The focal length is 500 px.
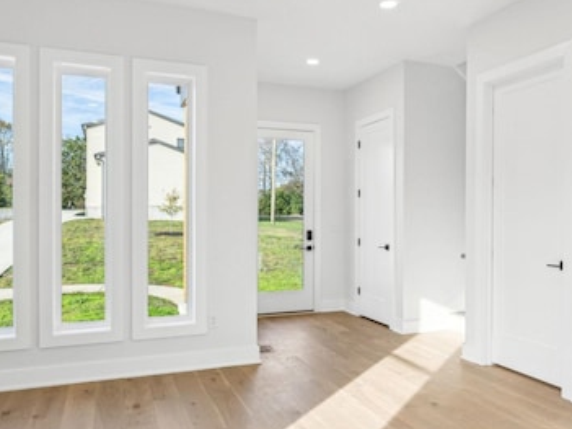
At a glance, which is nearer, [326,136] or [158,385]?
[158,385]

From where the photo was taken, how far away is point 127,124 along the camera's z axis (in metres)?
3.98

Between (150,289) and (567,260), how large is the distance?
3.23 meters

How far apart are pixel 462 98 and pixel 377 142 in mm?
1090

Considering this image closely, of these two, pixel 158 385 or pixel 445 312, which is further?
pixel 445 312

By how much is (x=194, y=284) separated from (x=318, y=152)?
3.01 m

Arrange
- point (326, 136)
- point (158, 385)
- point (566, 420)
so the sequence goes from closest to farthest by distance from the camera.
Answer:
point (566, 420)
point (158, 385)
point (326, 136)

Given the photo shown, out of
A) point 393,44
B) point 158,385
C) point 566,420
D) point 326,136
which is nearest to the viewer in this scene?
point 566,420

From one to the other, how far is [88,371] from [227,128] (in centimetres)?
223

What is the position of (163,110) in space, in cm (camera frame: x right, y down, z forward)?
(-104, -90, 434)

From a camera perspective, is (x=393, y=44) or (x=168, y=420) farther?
(x=393, y=44)

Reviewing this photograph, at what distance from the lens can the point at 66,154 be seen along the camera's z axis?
3.98 metres

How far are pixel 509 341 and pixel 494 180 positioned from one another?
1.36m

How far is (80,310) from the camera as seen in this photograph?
4.01m

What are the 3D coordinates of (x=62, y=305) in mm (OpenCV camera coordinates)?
(-1734, 713, 3949)

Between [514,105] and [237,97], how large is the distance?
2.31 meters

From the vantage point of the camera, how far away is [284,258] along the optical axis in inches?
254

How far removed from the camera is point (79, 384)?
3.82 metres

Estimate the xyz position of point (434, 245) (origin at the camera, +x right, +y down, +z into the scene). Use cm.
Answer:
(169, 35, 554)

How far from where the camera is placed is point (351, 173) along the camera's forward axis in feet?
21.5

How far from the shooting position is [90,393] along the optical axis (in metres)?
3.61

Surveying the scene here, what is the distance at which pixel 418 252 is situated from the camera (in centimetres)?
546

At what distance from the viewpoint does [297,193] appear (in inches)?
257
